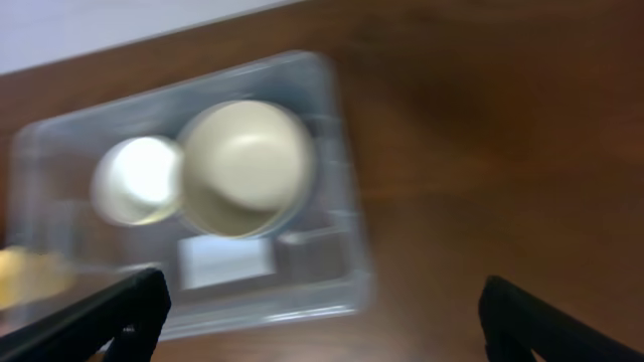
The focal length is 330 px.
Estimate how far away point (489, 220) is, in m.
0.412
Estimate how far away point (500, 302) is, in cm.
8.4
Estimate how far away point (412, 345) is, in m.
0.397
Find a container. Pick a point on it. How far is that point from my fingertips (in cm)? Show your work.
Where the fingertips would meet: pixel (318, 299), depth ≈ 9.5 cm
Container: pixel (289, 276), depth ≈ 44.0 cm
Forward = object depth − fingertip depth = 44.0 − 9.5 = 34.5 cm
Right of the fingertips ≈ -4.0 cm
Down from the fingertips ≈ 9.5 cm
Total distance = √(forward² + right² + down²) = √(34.5² + (-4.0)² + 9.5²) = 36.0 cm
